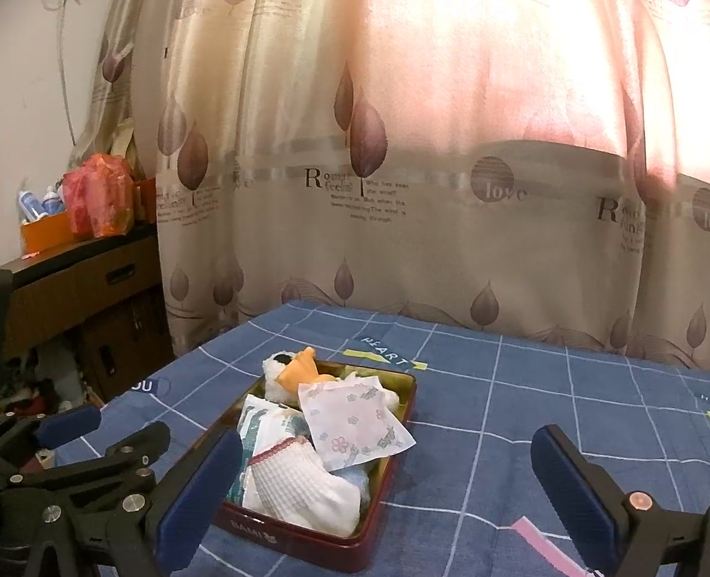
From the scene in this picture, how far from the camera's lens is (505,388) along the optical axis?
434 millimetres

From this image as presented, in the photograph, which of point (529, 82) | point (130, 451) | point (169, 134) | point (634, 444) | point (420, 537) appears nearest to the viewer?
point (130, 451)

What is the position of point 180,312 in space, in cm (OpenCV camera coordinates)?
(-43.8, 5.0, 78.3)

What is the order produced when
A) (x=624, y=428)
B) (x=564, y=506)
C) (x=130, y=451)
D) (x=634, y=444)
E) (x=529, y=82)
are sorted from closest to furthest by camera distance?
(x=564, y=506) < (x=130, y=451) < (x=634, y=444) < (x=624, y=428) < (x=529, y=82)

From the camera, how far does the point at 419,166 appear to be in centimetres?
56.5

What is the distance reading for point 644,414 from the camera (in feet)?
1.09

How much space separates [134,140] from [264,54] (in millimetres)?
605

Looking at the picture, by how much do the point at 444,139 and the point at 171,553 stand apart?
60.6 cm

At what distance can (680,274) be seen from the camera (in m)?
0.40

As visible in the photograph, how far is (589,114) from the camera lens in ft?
1.40

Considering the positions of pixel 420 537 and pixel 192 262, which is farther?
pixel 192 262

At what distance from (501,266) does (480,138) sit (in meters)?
0.23

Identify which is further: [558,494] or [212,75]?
[212,75]

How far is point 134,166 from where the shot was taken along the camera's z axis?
0.91 meters

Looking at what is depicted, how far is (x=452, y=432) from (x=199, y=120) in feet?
2.63

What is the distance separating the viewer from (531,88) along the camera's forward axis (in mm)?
459

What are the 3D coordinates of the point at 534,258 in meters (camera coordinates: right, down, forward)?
(0.306, -0.058, 0.538)

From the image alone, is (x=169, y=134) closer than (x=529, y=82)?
No

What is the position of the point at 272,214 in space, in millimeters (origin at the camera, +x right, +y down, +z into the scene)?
(-179, -162, 729)

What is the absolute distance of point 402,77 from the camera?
524mm

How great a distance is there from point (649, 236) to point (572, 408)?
1.055 ft

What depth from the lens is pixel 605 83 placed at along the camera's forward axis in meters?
0.39

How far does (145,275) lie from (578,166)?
104.5 cm
